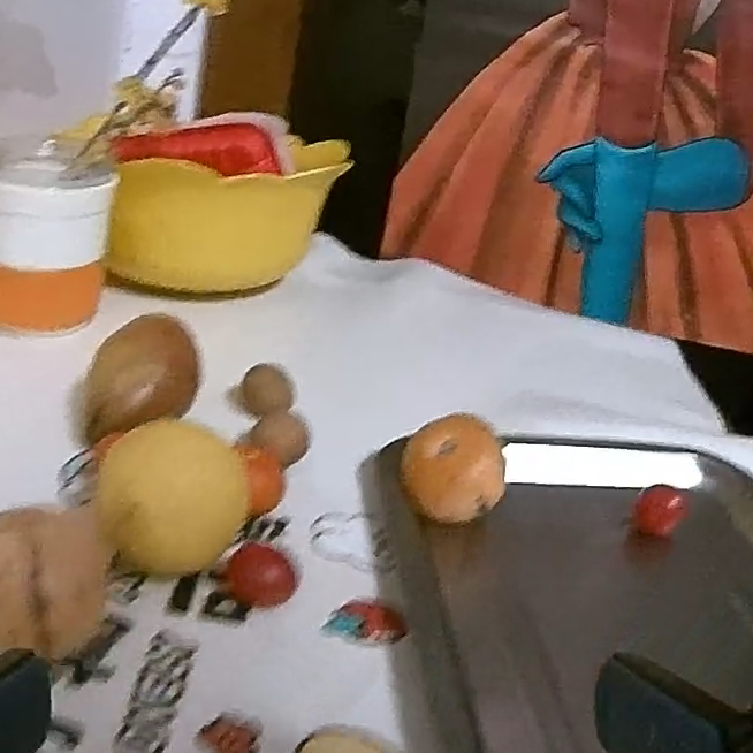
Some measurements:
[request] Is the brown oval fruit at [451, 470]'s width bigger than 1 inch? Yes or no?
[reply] yes
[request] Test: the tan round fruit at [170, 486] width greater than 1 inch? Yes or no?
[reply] yes
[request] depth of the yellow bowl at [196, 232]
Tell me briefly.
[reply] It's 21 inches away.
